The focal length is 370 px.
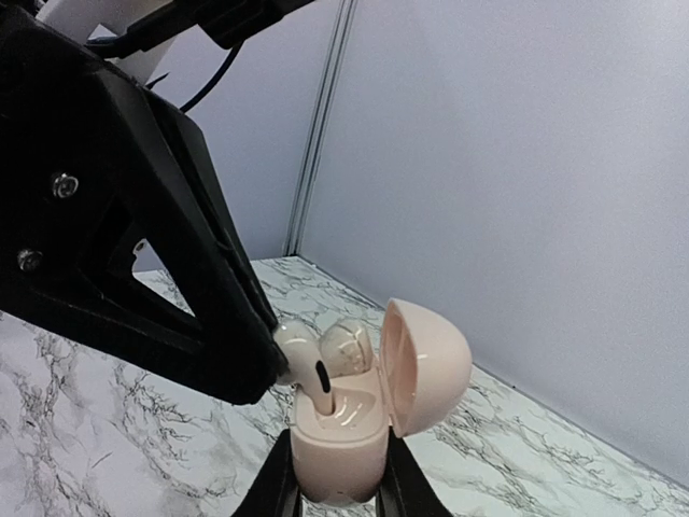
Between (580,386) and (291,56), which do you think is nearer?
(580,386)

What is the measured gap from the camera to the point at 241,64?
0.709m

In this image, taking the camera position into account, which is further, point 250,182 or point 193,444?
point 250,182

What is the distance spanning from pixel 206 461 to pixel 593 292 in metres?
0.594

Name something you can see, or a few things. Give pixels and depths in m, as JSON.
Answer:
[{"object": "charging case", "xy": [355, 425], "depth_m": 0.070}]

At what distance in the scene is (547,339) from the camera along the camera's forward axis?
0.554 metres

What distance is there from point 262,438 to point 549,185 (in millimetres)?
569

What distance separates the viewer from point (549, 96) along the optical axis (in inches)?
20.53

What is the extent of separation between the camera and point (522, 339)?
23.10 inches

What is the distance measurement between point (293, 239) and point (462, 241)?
19.00 inches

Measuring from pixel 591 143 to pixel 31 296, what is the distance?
0.666 metres

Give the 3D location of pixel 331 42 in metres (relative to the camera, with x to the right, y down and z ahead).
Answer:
(-0.010, -0.545, 0.845)

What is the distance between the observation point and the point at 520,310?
589 mm

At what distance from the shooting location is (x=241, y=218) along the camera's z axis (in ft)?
2.841

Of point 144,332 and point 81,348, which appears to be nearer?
point 144,332

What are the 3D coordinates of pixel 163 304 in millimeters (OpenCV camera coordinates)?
(-48, 14, 96)

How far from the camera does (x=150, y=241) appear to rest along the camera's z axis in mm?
69

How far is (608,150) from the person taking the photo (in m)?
0.462
